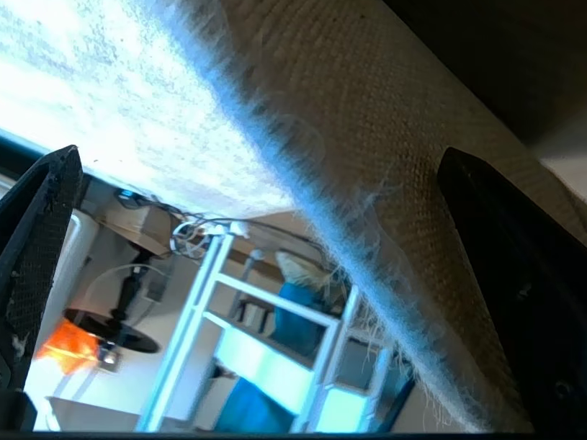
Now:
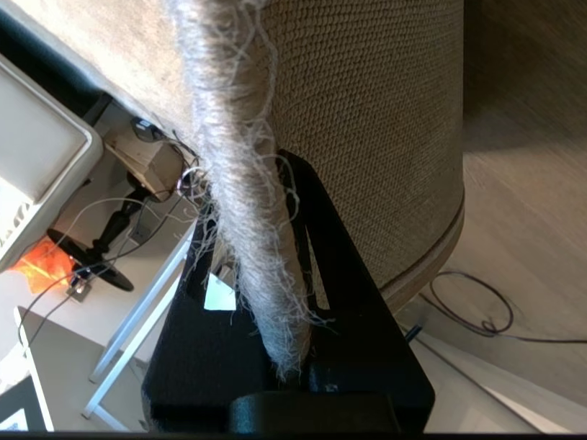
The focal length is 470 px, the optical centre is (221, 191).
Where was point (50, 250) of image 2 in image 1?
[71, 330]
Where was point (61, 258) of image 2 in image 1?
[83, 336]
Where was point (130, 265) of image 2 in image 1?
[153, 324]
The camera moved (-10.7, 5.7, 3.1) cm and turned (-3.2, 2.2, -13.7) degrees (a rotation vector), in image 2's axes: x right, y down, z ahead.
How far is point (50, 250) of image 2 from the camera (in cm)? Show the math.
Match in image 1: (71, 330)
Lens distortion: small
With the camera's turn undone = (71, 330) rotated by (3.2, -2.2, 13.7) degrees = (27, 262)
Disparity in x = 27 - 50 = -23 px
Pixels from centre = 27 - 221 = -194 px
Depth = (focal length · move right - pixels from centre · move ahead) / disparity = (470 · (-10.7) - (-194) · 3.1) / (-23) = (-5029 - (-601.4)) / (-23) = -4427.6 / (-23) = 192.5 cm
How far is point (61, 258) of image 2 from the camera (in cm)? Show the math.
Match in image 1: (83, 336)
Lens distortion: small
With the camera's turn undone = (83, 336) rotated by (3.2, -2.2, 13.7) degrees = (38, 271)
Disparity in x = 38 - 61 = -23 px
Pixels from centre = 38 - 221 = -183 px
Depth = (focal length · move right - pixels from centre · move ahead) / disparity = (470 · (-10.7) - (-183) · 3.1) / (-23) = (-5029 - (-567.3)) / (-23) = -4461.7 / (-23) = 194.0 cm
